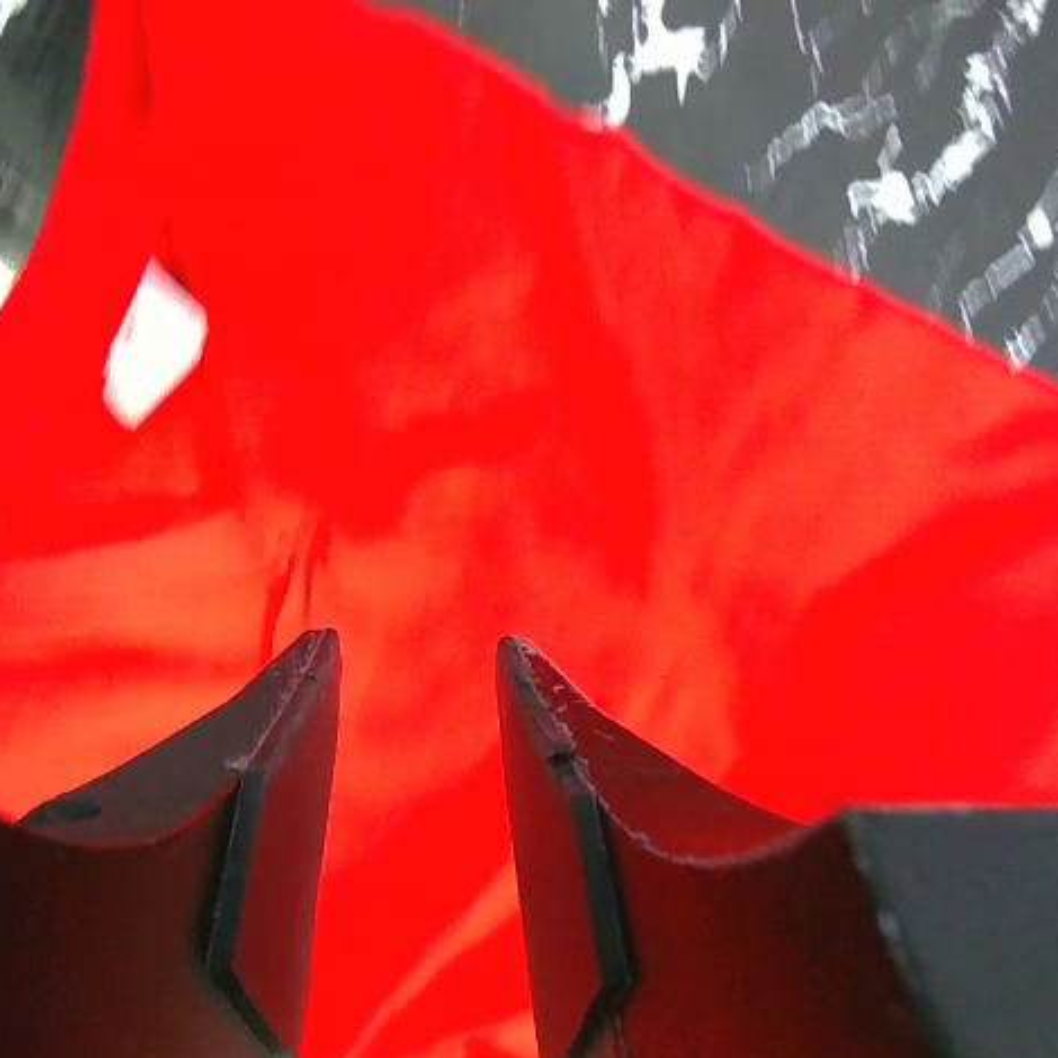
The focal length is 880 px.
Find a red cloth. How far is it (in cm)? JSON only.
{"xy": [518, 388], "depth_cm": 23.6}
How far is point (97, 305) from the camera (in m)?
0.202
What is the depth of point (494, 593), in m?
0.253
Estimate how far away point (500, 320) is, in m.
0.229
